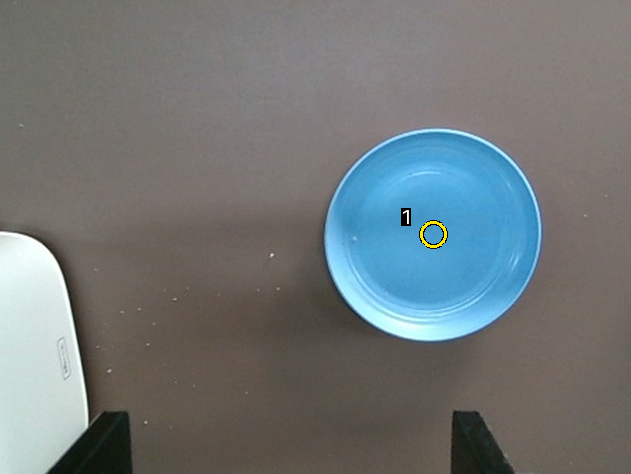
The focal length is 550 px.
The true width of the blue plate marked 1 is 8 inches.
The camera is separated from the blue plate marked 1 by 20 inches.
